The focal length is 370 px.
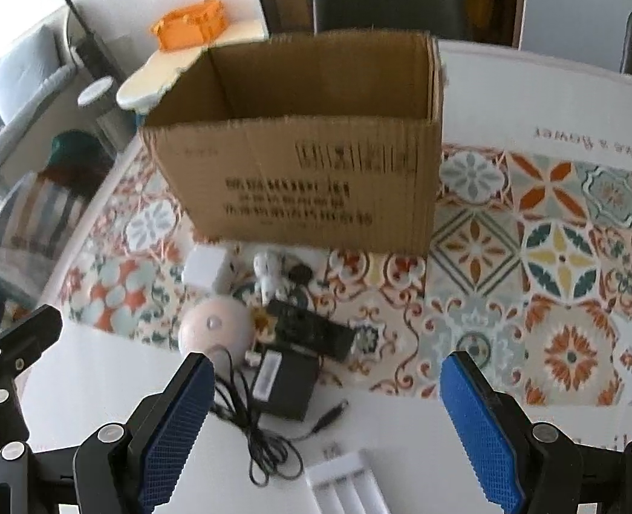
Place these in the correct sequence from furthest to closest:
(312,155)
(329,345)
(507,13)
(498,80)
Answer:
(507,13) > (498,80) > (329,345) > (312,155)

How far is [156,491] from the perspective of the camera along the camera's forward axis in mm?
67

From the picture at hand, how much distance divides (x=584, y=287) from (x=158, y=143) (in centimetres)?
39.4

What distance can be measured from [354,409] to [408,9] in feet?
2.916

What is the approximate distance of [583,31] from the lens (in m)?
0.717

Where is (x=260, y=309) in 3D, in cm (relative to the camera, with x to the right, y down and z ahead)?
(-5.0, 4.7, 33.2)

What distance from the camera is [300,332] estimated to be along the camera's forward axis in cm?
28.3

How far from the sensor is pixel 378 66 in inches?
12.55

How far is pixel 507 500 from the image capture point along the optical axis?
6.0 cm

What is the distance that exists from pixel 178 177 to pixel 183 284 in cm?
11.6

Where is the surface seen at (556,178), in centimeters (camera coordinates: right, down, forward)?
(27.3, -9.0, 35.4)

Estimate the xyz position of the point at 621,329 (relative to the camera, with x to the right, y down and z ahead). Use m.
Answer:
(0.278, 0.066, 0.251)

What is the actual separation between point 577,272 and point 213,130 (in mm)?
339

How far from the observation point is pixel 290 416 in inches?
10.03

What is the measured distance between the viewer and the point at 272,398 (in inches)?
10.02

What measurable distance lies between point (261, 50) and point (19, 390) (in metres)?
0.477

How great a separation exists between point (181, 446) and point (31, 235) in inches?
21.86

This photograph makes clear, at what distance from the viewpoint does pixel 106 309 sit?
36.6 centimetres

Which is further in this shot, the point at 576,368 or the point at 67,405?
the point at 67,405

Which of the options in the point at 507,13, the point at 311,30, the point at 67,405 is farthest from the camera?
the point at 311,30

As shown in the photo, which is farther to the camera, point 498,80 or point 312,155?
point 498,80

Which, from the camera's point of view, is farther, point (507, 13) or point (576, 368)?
point (507, 13)

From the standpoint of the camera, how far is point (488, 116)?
1.404 ft
